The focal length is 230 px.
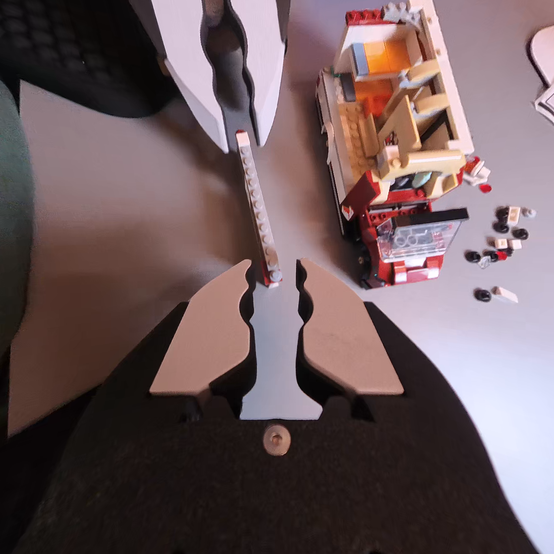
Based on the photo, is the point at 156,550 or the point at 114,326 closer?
the point at 156,550

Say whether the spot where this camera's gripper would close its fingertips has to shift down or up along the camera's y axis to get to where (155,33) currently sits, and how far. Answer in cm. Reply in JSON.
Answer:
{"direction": "up", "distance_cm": 12.6}

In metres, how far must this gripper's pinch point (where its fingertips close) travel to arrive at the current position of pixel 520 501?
0.264

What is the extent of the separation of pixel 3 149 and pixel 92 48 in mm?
104

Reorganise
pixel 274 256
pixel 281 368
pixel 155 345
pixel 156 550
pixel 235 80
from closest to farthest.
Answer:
1. pixel 156 550
2. pixel 155 345
3. pixel 274 256
4. pixel 281 368
5. pixel 235 80

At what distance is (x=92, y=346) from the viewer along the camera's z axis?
0.170 meters

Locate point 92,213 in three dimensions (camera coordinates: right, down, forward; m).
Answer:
(-0.146, -0.050, 0.184)

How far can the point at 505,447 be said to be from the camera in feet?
0.604

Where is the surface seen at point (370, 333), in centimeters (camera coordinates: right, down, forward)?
(3.2, 2.0, 8.0)

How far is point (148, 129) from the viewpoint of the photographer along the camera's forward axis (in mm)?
197

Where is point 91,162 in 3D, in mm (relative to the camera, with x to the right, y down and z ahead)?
(-151, -93, 189)

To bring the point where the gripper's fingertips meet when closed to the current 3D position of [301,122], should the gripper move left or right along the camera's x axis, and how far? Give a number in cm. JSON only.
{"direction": "right", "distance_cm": 2.2}

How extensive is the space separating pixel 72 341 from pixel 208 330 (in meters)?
0.156

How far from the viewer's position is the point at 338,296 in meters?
0.098

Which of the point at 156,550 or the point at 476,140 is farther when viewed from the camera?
the point at 476,140

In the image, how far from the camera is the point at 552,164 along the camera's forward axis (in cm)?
22.5

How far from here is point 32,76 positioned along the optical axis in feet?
0.609

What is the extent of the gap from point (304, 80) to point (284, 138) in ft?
0.207

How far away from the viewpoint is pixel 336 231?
19.9 cm

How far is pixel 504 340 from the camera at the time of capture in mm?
197

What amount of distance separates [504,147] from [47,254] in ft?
1.345

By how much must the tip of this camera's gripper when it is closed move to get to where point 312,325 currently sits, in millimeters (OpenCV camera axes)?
(13, 26, -61)

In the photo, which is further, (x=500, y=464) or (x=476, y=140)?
(x=476, y=140)

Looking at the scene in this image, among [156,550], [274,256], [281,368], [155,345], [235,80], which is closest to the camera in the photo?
[156,550]

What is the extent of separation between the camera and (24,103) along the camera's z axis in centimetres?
19.1

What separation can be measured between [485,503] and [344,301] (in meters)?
0.062

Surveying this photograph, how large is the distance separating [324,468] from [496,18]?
1.406 feet
